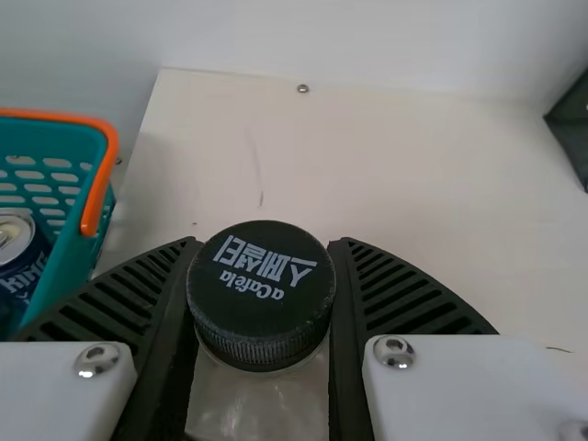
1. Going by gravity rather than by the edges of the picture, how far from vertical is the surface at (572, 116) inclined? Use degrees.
10
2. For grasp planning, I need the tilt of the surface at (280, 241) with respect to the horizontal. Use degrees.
16
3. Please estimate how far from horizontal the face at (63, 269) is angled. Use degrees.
82
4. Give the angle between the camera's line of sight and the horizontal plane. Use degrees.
56
